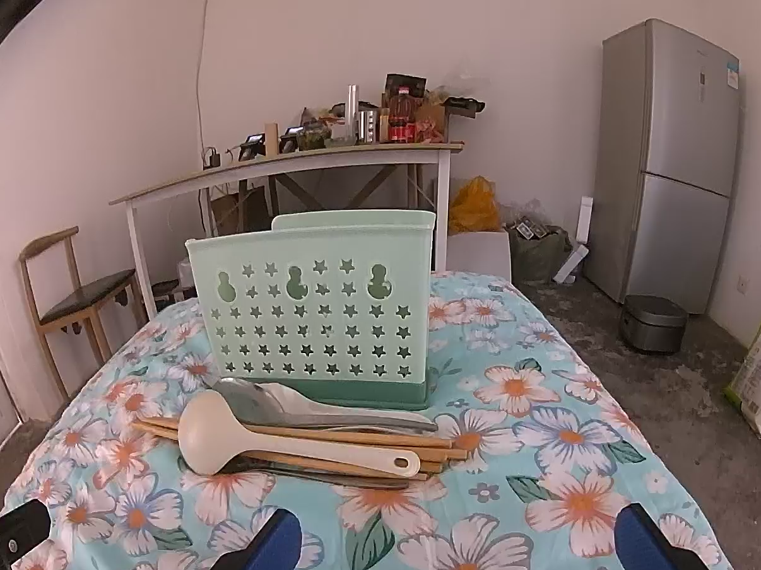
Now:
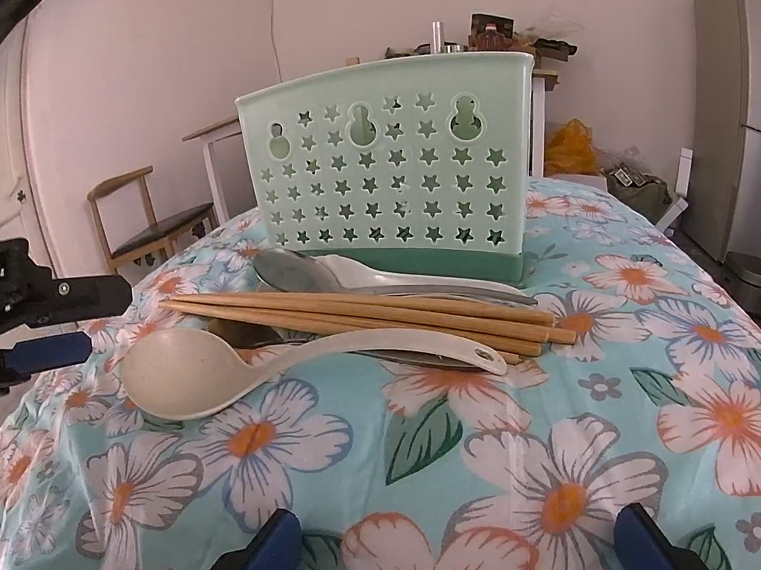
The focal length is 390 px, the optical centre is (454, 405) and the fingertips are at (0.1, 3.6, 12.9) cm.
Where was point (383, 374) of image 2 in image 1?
[334, 497]
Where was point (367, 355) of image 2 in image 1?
[319, 480]
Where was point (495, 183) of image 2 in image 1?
[403, 331]
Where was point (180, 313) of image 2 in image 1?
[152, 435]
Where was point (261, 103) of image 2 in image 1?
[209, 251]
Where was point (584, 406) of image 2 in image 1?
[473, 508]
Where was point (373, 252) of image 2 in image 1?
[307, 382]
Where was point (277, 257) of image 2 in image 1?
[234, 389]
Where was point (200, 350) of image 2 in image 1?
[184, 476]
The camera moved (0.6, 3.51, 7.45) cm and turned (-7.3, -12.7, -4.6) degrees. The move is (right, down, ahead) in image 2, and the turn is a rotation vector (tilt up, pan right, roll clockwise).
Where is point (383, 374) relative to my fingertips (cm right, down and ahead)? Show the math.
Match in image 1: (334, 497)
Lens distortion: too large to triangulate
Depth by eye ~ 16.3 cm
Right of the camera = (x - centre x) * depth / focal length = (383 - 454) * 16.3 / 390 = -3.0 cm
Down from the camera = (y - centre y) * depth / focal length = (374 - 405) * 16.3 / 390 = -1.3 cm
Offset = (right, down, depth) - fingertips = (-3.0, -1.3, 16.3) - (0.1, 3.6, 12.9) = (-3.1, -4.9, 3.4) cm
If I closed now, would that point be between the fingertips? no
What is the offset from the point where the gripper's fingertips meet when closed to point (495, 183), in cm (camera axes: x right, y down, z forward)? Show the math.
Match in image 1: (403, 331)
Lens distortion: too large to triangulate
Depth by eye ~ 18.8 cm
Right of the camera ~ 2.2 cm
Down from the camera ~ -12.2 cm
Offset = (right, down, depth) - fingertips = (2.2, -12.2, 18.8) - (0.1, 3.6, 12.9) = (2.1, -15.8, 5.9) cm
If I closed now, would that point be between the fingertips? no
